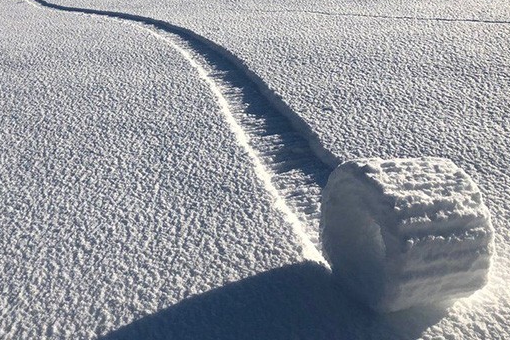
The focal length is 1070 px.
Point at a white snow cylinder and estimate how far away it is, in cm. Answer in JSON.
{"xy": [406, 232], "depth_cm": 239.1}
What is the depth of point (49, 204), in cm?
307.8
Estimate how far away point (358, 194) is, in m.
2.528
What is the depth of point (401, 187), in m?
2.460
